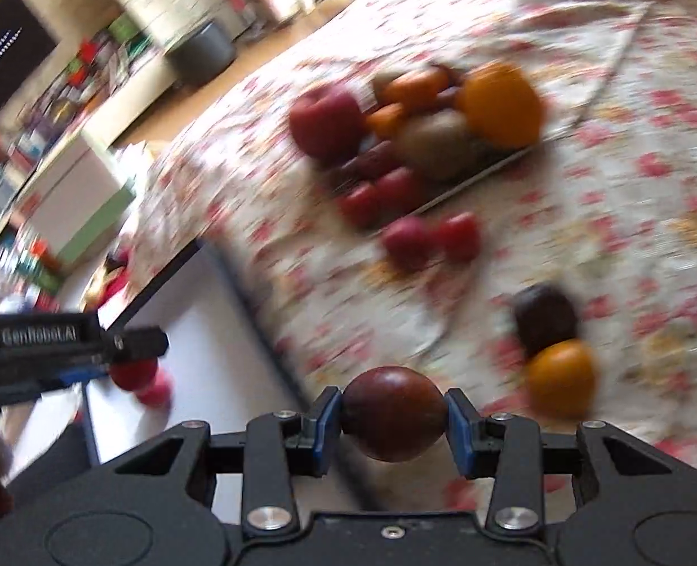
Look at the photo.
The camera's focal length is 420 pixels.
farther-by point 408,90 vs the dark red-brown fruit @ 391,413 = 182 mm
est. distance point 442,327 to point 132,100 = 2689 mm
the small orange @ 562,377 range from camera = 179 mm
